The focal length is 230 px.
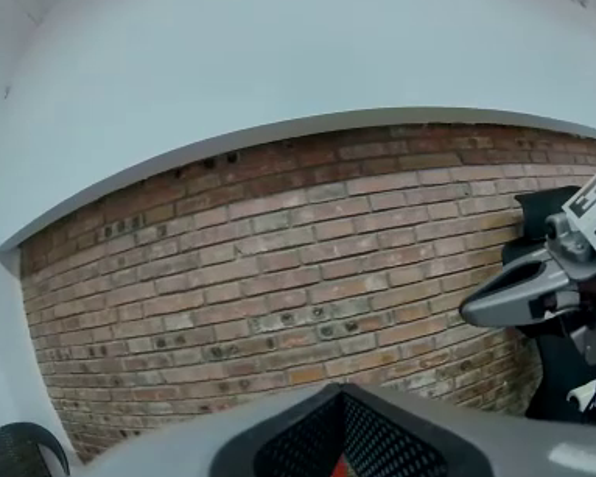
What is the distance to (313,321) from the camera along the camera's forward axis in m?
0.661

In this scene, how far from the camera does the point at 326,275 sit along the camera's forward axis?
67.5 centimetres

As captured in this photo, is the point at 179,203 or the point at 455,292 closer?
the point at 455,292

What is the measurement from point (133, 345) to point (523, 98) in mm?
1614

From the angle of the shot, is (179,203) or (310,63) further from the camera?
(179,203)

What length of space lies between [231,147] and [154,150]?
0.699 feet

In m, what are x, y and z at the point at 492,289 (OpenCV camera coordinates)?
(0.188, 0.044, 0.178)

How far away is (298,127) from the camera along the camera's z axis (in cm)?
63.0

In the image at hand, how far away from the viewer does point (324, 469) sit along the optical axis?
2.85 inches

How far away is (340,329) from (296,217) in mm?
361

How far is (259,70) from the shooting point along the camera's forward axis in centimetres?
61.2

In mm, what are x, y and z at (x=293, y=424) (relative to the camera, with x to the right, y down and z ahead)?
(-3, 63, 65)

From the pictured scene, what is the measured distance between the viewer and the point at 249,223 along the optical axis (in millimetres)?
713

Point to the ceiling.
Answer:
[296,35]

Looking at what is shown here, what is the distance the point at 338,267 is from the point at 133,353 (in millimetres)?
777

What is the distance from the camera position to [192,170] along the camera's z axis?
2.464 feet

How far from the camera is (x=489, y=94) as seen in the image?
1.822 feet
